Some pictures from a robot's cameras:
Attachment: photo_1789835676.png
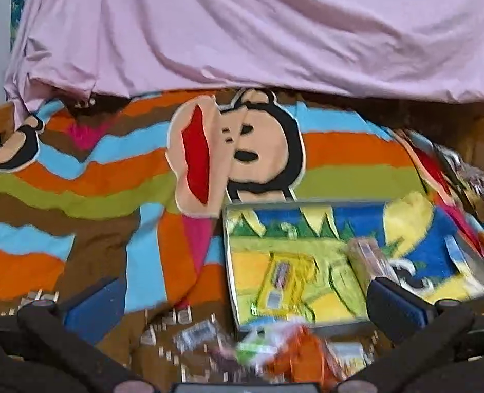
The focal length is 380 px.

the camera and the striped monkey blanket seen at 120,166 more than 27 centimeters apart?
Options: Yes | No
Yes
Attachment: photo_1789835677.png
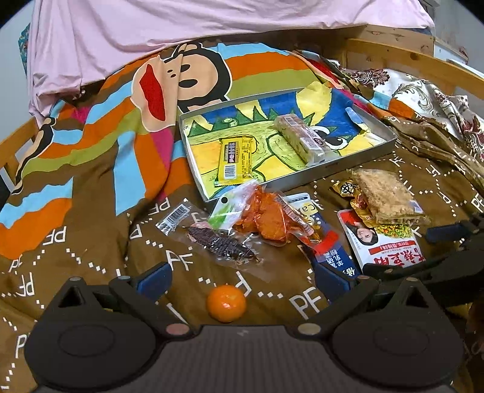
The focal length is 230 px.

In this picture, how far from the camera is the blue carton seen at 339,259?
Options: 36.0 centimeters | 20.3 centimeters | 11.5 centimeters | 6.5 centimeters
20.3 centimeters
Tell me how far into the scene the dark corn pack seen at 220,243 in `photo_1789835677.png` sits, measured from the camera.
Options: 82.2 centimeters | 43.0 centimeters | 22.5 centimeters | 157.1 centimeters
22.5 centimeters
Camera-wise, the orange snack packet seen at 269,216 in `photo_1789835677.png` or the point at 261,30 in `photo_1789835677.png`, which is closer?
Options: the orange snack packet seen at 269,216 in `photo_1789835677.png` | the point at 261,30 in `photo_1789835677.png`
the orange snack packet seen at 269,216 in `photo_1789835677.png`
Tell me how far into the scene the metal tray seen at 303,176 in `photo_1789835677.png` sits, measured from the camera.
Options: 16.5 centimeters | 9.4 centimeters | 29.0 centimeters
29.0 centimeters
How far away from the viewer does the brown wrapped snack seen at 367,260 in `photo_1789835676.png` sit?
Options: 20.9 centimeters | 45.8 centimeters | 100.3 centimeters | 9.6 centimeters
45.8 centimeters
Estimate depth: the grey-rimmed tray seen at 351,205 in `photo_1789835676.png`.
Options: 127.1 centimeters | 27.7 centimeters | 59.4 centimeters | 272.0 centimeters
59.4 centimeters
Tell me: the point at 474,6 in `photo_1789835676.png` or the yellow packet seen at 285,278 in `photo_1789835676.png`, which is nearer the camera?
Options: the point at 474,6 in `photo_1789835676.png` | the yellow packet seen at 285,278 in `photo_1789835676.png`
the yellow packet seen at 285,278 in `photo_1789835676.png`
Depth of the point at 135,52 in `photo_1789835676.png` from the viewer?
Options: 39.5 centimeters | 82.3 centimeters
82.3 centimeters
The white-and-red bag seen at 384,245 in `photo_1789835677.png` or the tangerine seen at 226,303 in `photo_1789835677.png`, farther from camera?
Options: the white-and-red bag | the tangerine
the white-and-red bag
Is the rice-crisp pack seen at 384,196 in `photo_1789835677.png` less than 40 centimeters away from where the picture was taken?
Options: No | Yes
Yes
